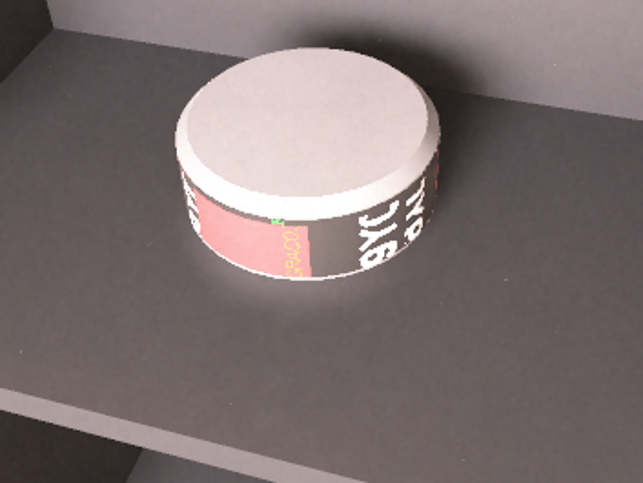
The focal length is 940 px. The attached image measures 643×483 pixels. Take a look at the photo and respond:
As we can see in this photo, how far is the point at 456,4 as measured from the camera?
33.5 cm

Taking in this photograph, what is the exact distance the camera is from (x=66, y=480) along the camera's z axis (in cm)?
50.5

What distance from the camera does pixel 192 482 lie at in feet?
1.90

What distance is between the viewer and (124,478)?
57.9 centimetres

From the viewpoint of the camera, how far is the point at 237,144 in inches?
11.37

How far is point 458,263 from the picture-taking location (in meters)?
0.30

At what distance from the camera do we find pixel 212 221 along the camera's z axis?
0.29 m

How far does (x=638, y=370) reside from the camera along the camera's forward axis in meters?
0.27
